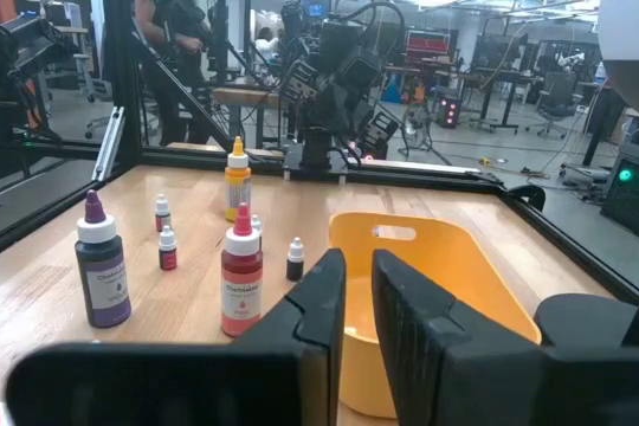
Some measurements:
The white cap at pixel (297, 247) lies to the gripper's left.
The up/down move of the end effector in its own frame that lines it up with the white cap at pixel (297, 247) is 12.9 cm down.
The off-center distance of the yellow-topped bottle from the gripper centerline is 12.1 cm to the left.
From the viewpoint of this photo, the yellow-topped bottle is 52.0 cm away.
